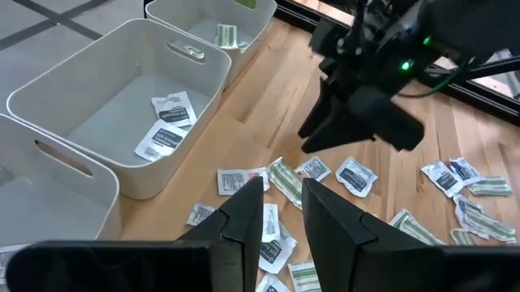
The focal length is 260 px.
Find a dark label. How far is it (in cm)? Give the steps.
Location: (354, 179)
Endpoints: (343, 170), (364, 187)
Apparent size = sqrt((364 - 343)**2 + (187 - 170)**2) = 27 px
Physical size ~ 3.5 cm
Distance = focal length * physical size / apparent size = 260 * 3.5 / 27 = 33.7 cm
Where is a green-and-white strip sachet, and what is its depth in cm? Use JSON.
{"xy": [284, 178], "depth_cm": 33.8}
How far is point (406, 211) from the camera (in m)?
0.348
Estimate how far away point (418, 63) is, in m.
0.247
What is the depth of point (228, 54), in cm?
34.2
